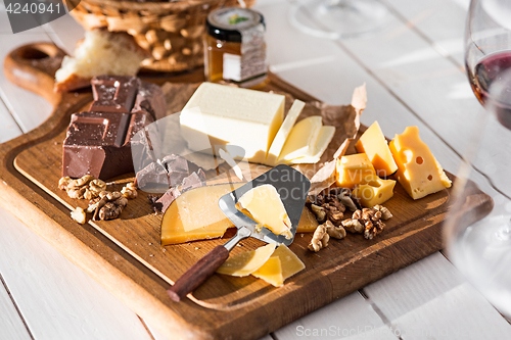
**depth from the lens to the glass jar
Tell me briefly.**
About 870 mm.

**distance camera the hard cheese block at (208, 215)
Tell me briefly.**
About 713 mm.

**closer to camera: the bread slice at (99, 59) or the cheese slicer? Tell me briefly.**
It's the cheese slicer.

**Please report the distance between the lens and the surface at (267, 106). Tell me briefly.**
Estimated at 804 mm.

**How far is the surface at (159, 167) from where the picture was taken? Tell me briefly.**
Close to 755 mm.

